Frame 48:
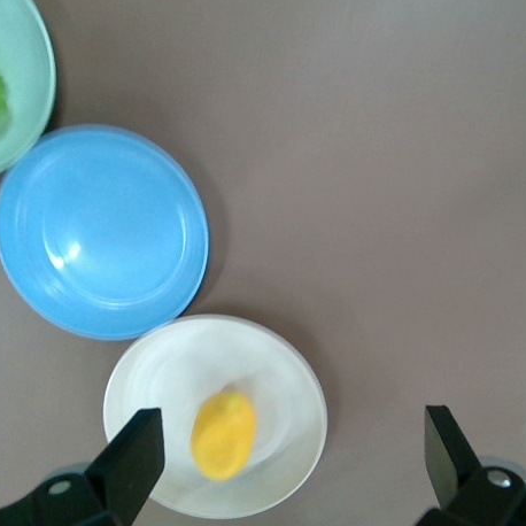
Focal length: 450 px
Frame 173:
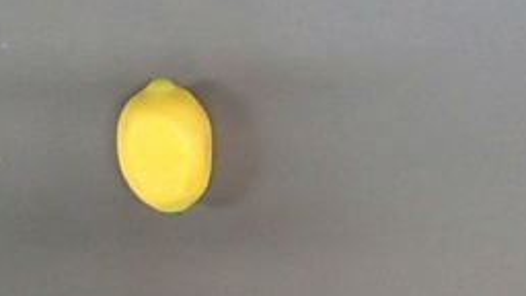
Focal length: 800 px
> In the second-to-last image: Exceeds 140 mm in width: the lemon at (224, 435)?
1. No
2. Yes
1
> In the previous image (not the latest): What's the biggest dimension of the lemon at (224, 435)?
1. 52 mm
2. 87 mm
2
